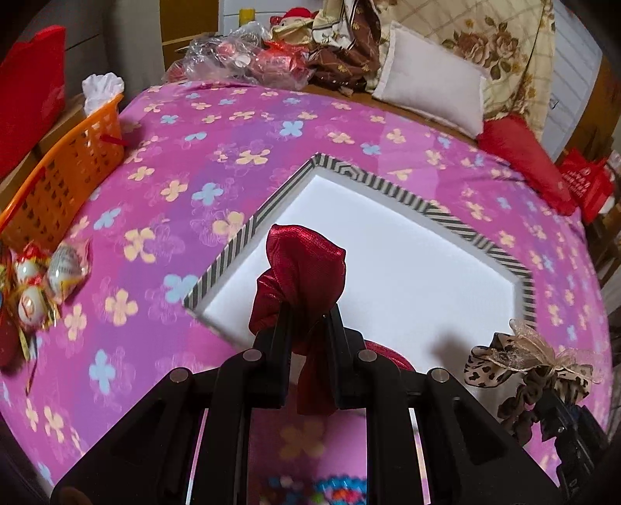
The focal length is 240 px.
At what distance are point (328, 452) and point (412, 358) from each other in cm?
11.0

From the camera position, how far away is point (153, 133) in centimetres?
34.3

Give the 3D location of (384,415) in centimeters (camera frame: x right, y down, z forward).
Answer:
(2.1, 4.2, 5.1)

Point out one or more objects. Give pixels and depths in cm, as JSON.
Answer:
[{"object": "red satin bow", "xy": [303, 272], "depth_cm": 10.7}, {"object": "floral bedspread", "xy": [155, 194], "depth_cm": 26.7}, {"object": "striped tray", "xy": [248, 233], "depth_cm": 21.3}]

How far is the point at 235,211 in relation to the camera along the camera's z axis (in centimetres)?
26.0

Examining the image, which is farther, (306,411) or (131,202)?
(131,202)

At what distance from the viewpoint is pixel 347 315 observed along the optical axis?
205 mm

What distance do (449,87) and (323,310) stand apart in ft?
2.849

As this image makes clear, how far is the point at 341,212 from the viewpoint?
0.270 metres

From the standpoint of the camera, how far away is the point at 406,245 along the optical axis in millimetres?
254

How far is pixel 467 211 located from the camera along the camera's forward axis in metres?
0.315

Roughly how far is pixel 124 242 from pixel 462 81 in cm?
101.6

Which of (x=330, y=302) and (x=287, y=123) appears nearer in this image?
(x=330, y=302)

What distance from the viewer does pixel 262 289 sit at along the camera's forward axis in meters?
0.128

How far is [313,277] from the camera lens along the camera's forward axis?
0.347 feet

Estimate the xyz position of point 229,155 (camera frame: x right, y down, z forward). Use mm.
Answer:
(-114, -146, 319)

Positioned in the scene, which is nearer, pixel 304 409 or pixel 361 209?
pixel 304 409

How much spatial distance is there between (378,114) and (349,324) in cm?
47.4
